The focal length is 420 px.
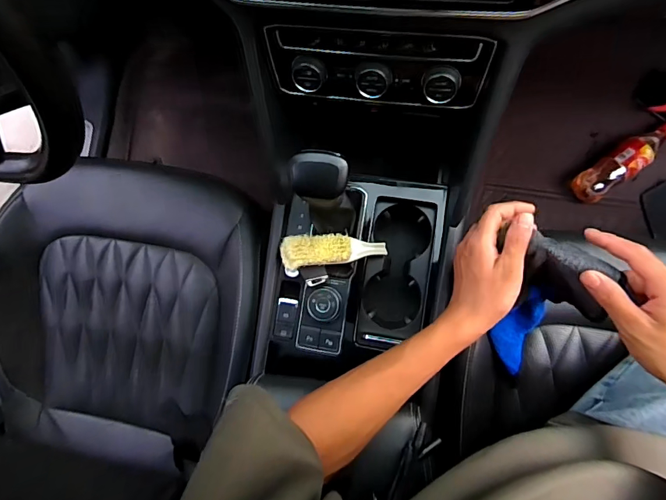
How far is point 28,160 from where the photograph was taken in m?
0.420

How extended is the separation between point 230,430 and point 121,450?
0.550m

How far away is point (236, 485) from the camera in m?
0.274

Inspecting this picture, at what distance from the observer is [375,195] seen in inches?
23.26

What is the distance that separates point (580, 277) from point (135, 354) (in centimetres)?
68.2

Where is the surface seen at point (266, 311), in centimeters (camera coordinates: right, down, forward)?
(-9.4, 8.7, 59.5)

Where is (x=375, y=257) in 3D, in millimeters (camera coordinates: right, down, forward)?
(60, 11, 590)

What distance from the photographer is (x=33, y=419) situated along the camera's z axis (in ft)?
2.451

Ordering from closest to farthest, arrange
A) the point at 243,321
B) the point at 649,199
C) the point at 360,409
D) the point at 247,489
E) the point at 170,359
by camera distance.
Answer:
the point at 247,489 < the point at 360,409 < the point at 243,321 < the point at 170,359 < the point at 649,199

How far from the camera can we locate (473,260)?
1.426 ft

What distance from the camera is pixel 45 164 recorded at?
1.361 ft

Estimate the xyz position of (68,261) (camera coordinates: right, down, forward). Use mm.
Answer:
(-459, 20, 727)

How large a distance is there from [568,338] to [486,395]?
144mm

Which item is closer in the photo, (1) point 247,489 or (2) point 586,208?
(1) point 247,489

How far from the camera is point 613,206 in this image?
0.884 meters

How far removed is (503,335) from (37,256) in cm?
77.4

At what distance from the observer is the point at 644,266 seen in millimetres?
371

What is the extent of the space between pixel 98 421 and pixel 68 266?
0.907 ft

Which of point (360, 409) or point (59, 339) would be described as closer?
point (360, 409)

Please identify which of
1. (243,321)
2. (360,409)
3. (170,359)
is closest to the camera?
(360,409)

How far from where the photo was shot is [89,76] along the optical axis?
1.008 meters

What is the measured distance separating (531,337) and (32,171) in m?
0.657

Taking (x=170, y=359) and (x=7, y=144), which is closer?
(x=7, y=144)
